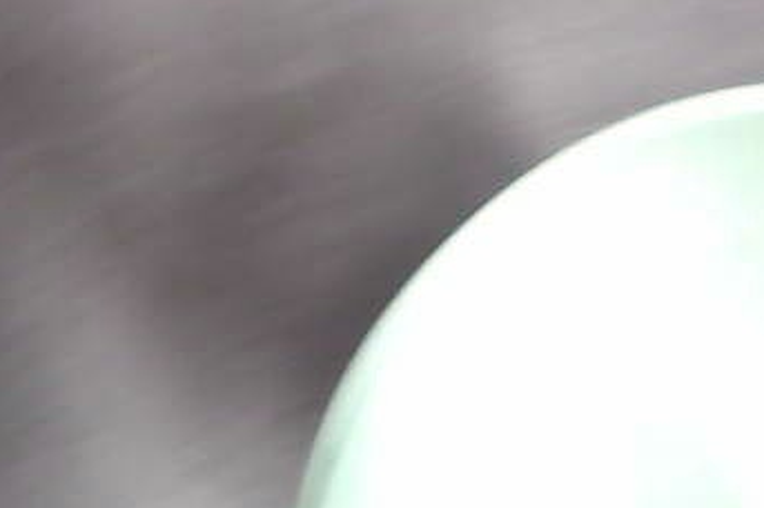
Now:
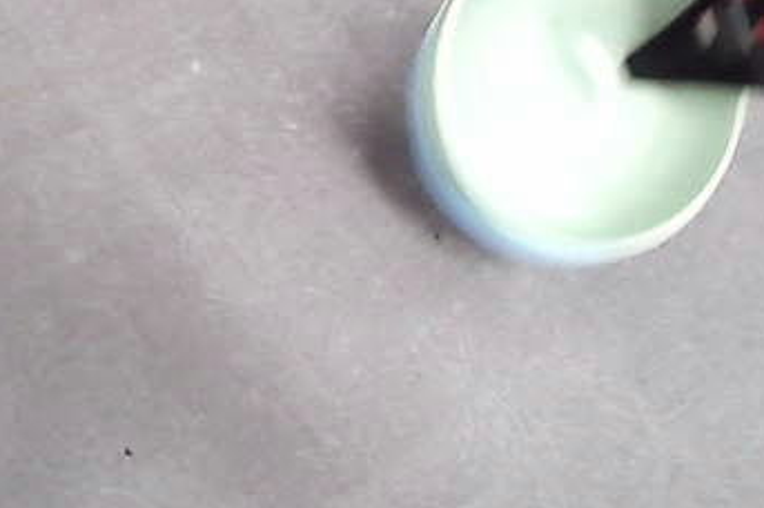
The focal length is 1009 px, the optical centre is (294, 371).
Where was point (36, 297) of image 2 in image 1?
[225, 112]
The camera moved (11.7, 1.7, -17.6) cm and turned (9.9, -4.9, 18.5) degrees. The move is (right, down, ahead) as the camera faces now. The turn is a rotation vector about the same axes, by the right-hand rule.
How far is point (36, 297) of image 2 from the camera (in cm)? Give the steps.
In image 1: (225, 112)
Lens distortion: small
Without the rotation = (225, 112) rotated by (-9.9, 4.9, -18.5) degrees = (262, 310)
Shift in x = 262 - 36 = 226 px
Pixels from centre = 262 - 294 = -32 px
Depth = (focal length * move right - pixels from centre * move ahead) / shift = (1009 * 11.7 - (-32) * (-17.6)) / 226 = (11805.3 - 563.2) / 226 = 11242.1 / 226 = 49.7 cm
